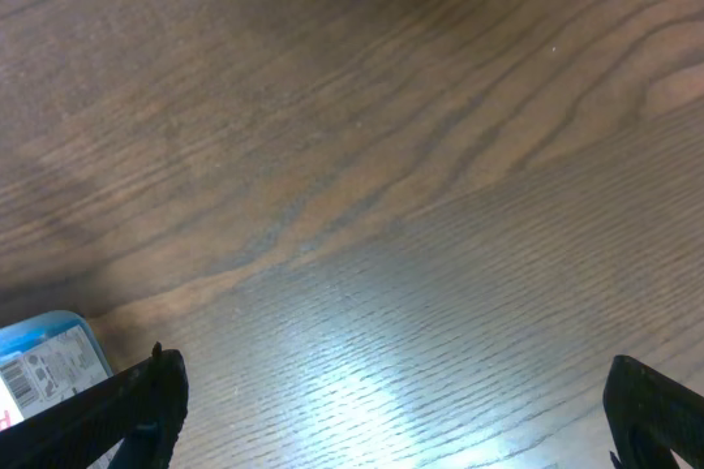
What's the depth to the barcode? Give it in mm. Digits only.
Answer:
207
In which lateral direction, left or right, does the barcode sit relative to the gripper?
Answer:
left
